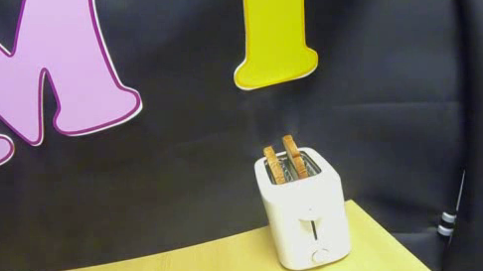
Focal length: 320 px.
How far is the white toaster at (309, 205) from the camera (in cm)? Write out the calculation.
Physical size ≈ 11.7 cm
Opposite edges: (268, 218), (343, 196)
Apparent size = sqrt((343 - 268)^2 + (218 - 196)^2) = 78 px
Distance from the camera = focal length * physical size / apparent size = 320 * 11.7 / 78 = 48.0 cm
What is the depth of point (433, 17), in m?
0.494
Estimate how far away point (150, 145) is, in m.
0.526
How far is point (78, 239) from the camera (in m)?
0.582
